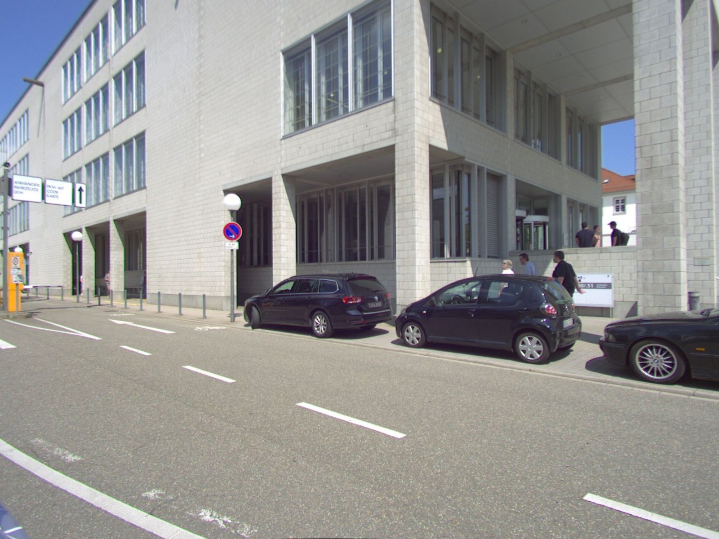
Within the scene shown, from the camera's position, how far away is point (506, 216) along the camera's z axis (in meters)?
15.7

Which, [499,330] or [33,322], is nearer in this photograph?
[499,330]

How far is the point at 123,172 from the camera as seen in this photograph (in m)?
25.0

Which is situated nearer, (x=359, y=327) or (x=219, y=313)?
(x=359, y=327)

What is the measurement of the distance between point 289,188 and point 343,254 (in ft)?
11.3

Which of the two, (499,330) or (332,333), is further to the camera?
(332,333)

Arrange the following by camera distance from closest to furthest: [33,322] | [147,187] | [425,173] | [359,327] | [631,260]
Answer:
1. [359,327]
2. [425,173]
3. [631,260]
4. [33,322]
5. [147,187]

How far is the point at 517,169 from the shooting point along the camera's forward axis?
640 inches

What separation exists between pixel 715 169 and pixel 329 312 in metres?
76.3

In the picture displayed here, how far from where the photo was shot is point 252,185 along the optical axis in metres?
16.6

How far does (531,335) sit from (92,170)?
99.0 feet

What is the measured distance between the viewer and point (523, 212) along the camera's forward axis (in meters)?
17.0

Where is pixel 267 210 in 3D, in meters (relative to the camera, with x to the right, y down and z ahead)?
(-4.53, -2.78, 21.63)

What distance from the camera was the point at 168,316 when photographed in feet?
56.0

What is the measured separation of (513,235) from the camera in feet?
52.2

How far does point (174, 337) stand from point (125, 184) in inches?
698

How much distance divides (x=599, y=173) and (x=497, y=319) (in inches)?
769

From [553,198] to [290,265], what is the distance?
39.6 feet

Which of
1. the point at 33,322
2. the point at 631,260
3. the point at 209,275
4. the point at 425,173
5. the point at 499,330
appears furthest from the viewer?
the point at 209,275

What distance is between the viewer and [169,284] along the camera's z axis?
20.9 m

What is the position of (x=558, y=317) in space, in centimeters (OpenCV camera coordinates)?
(326, 77, 757)

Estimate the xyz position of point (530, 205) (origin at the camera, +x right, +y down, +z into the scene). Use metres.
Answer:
(7.59, -2.76, 20.56)

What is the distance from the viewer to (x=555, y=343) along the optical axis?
24.8ft
